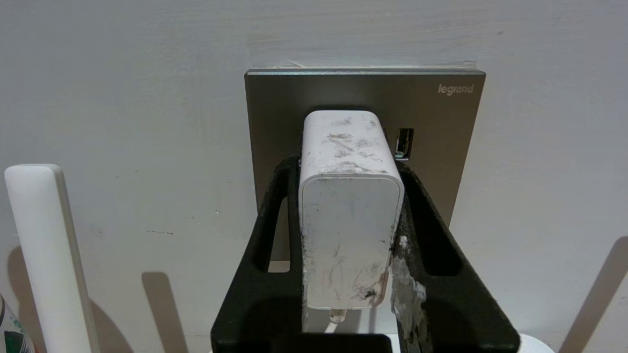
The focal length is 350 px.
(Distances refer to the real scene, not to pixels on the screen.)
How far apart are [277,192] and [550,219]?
0.14 m

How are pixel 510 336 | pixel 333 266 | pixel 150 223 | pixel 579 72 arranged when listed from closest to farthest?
pixel 510 336
pixel 333 266
pixel 579 72
pixel 150 223

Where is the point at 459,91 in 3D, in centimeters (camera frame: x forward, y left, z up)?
(13.1, -5.5, 3.2)

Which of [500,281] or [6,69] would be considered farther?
[500,281]

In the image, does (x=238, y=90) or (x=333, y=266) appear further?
(x=238, y=90)

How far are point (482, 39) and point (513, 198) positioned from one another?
0.244 feet

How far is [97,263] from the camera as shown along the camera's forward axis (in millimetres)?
178

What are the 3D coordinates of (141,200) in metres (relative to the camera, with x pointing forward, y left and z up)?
(0.161, 0.080, -0.011)

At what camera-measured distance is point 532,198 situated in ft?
0.53

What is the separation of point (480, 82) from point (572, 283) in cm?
13.2

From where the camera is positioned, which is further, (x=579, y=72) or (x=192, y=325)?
(x=192, y=325)

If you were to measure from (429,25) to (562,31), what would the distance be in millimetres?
50

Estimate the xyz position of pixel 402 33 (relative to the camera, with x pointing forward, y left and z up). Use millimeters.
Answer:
(129, -33, 53)

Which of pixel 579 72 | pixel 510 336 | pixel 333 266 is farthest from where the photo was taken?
pixel 579 72

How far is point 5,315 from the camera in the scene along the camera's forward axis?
123mm

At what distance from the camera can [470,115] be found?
5.32 inches

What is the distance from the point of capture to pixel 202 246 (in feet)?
0.57

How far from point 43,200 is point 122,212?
0.07 m

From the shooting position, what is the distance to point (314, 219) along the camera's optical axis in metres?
0.10

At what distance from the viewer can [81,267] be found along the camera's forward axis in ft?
0.36

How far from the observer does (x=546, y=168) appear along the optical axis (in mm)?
153

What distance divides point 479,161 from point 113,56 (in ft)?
0.51

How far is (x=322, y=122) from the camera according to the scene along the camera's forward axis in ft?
0.40
